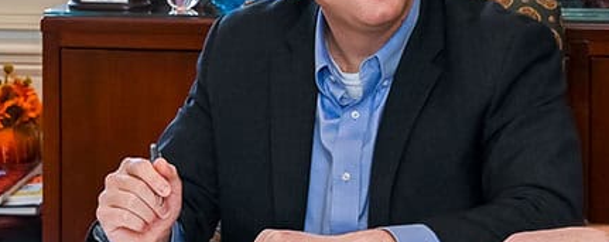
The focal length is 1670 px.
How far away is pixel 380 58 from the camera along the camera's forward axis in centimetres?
253

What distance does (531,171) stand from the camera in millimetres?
2342

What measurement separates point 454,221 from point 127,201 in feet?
1.40

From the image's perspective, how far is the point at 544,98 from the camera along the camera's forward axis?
2.45 m

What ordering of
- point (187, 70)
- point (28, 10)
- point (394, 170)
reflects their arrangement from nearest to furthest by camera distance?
point (394, 170) < point (187, 70) < point (28, 10)

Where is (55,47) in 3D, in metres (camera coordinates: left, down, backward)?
(0.53, -0.16, -3.54)

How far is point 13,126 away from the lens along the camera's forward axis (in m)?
4.08

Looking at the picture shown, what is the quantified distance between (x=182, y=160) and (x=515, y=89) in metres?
0.51

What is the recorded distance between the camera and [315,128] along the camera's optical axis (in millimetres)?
2543

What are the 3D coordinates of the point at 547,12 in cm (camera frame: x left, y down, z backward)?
(-46, -21, -320)

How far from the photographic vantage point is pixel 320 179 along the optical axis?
2537 mm

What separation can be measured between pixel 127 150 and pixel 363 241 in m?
1.61

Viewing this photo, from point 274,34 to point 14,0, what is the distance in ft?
6.06

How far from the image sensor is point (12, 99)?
4075mm

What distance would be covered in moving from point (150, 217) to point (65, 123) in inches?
56.4

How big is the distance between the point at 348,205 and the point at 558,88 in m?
0.36

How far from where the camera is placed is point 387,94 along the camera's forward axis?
250 cm

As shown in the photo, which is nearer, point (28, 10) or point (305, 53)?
point (305, 53)

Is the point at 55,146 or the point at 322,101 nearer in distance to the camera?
the point at 322,101

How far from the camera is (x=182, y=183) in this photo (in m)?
2.52

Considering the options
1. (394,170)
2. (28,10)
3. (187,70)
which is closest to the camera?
(394,170)

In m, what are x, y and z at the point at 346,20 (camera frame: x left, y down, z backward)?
(-0.06, -0.15, -2.50)
